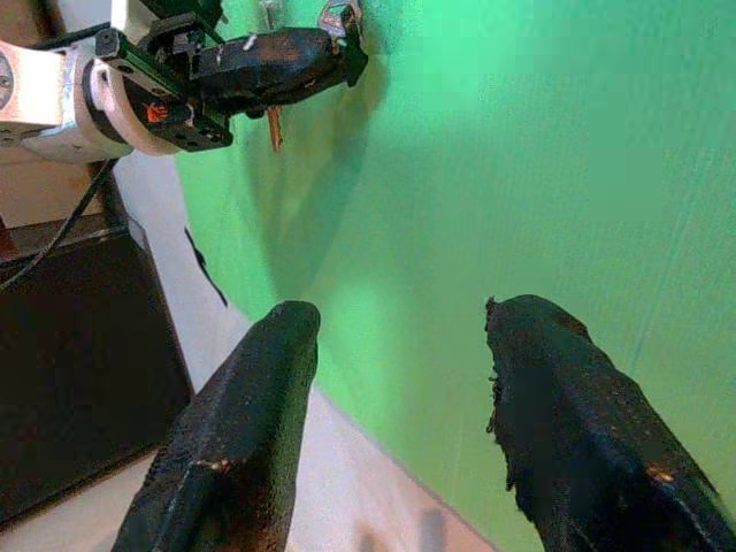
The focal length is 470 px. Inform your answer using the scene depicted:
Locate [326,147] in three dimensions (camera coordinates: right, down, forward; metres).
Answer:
(-0.026, -0.077, 0.283)

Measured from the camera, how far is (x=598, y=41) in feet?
0.486

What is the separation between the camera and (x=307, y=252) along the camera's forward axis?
0.351 metres

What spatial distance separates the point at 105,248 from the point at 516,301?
3.000 feet

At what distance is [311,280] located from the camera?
0.364m

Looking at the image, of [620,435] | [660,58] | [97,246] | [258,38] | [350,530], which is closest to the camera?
[620,435]

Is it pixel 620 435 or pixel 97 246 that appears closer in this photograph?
pixel 620 435

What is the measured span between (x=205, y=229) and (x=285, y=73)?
35.6 cm

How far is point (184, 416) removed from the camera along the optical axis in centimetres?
6.8

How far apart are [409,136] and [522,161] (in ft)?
0.209

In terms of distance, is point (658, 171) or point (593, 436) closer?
point (593, 436)

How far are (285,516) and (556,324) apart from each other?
0.059 metres

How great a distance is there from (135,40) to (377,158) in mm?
137

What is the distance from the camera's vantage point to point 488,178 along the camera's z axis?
201mm

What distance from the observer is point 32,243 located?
0.813 m

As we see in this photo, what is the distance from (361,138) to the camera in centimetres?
25.5

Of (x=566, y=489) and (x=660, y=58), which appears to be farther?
(x=660, y=58)

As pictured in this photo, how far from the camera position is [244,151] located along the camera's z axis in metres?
0.374

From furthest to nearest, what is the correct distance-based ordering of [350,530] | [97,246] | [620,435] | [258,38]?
1. [97,246]
2. [350,530]
3. [258,38]
4. [620,435]

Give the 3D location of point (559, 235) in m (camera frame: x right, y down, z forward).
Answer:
(0.076, -0.015, 0.184)

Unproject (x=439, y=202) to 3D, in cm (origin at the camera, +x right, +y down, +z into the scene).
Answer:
(3.5, -3.5, 22.8)

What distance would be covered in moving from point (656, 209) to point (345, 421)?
32.5cm

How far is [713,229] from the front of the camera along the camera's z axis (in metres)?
0.142
